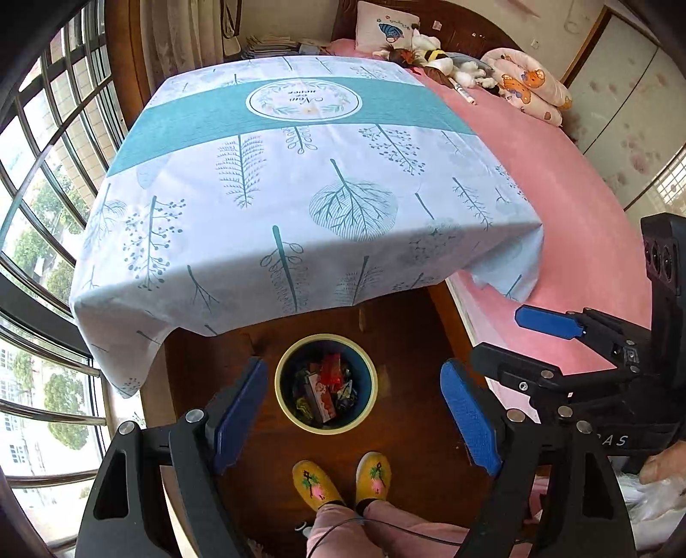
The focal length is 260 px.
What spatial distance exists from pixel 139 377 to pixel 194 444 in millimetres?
367

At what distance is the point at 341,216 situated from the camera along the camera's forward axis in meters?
0.253

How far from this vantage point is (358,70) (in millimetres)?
460

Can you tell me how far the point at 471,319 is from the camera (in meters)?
0.639

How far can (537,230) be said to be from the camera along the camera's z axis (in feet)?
1.133

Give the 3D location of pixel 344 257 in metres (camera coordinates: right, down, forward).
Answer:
(-0.011, -0.037, 0.264)

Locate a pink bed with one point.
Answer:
(579, 193)

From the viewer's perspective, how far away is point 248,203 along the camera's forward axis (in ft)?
0.793

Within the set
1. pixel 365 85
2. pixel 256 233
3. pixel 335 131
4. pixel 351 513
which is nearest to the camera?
pixel 256 233

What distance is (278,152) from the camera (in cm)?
28.1

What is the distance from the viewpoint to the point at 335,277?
0.977 feet

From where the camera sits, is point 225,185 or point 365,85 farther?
point 365,85

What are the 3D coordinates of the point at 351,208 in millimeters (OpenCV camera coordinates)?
(-3, -89, 260)

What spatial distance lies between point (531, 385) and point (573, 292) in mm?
598

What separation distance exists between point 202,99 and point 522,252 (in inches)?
25.20

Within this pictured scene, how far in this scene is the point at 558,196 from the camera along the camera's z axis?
0.668 m

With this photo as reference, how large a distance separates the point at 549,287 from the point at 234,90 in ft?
2.512

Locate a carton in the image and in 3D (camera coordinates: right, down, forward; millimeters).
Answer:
(324, 389), at (-80, 249, 665)

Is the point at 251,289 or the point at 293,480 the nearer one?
the point at 251,289
